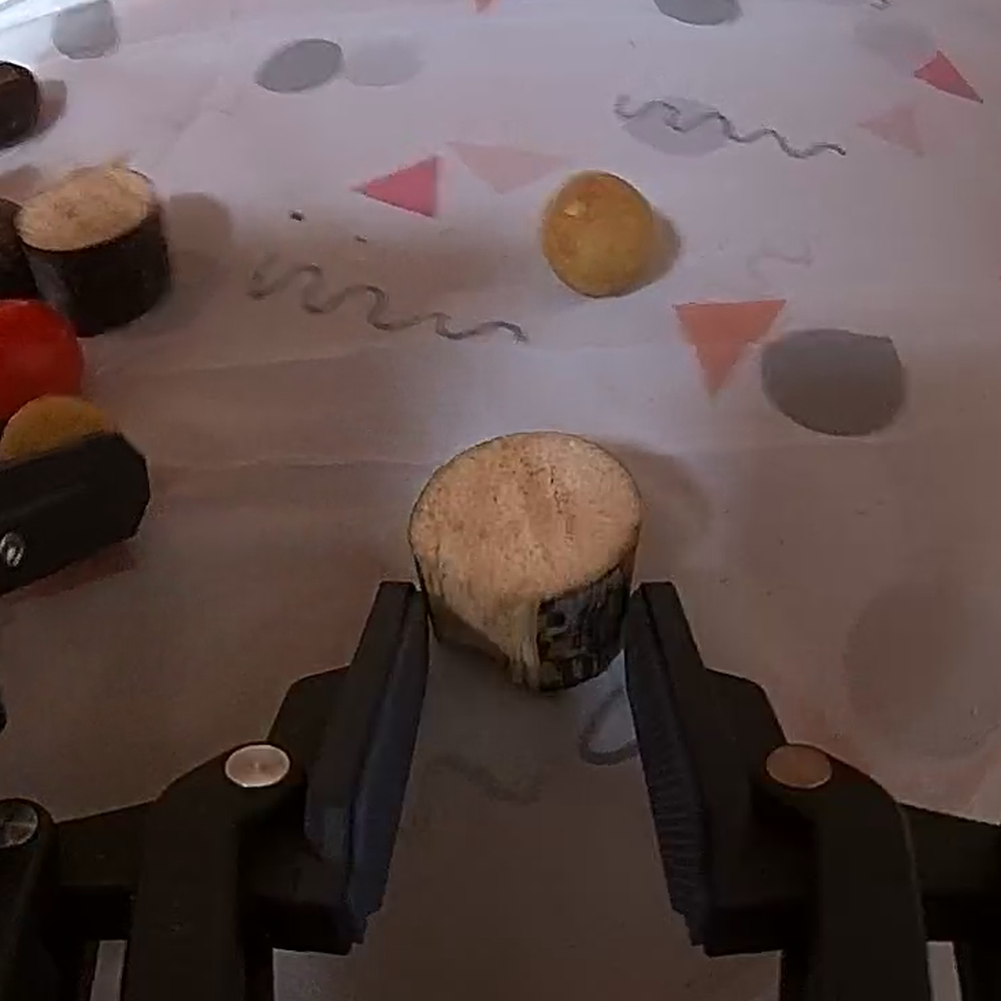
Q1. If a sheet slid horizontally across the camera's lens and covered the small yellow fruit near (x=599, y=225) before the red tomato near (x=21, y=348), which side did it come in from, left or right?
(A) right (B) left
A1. A

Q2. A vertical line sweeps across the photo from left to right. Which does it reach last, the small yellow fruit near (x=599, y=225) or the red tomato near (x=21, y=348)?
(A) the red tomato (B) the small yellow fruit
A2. B

